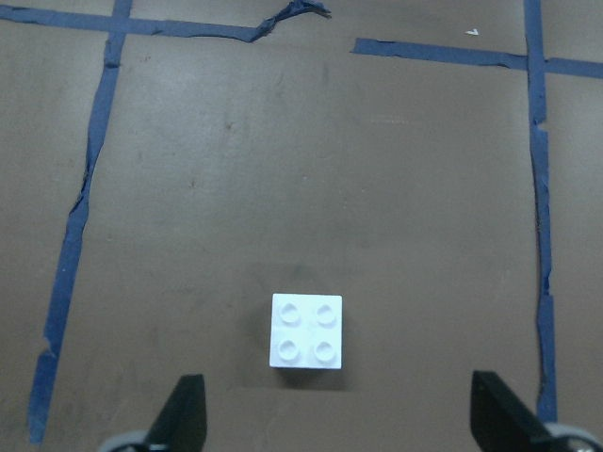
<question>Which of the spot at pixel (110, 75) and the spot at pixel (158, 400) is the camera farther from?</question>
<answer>The spot at pixel (110, 75)</answer>
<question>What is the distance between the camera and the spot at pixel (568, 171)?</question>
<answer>23.8 cm</answer>
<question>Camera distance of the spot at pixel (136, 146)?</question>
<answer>23.3 cm</answer>
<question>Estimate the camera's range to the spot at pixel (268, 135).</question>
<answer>23.7 cm</answer>
